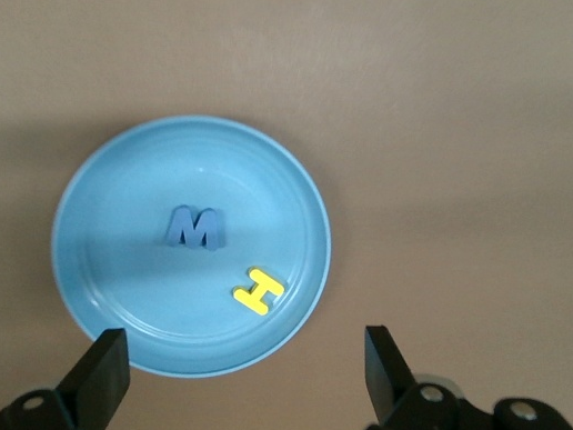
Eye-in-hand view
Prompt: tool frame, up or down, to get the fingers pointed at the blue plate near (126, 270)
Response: You'd move down.

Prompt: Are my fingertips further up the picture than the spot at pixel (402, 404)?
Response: Yes.

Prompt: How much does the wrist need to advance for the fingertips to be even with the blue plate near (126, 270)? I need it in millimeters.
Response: The blue plate near (126, 270) is 157 mm ahead.

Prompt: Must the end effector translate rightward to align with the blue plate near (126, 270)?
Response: No

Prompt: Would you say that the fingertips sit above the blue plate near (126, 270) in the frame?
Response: No.

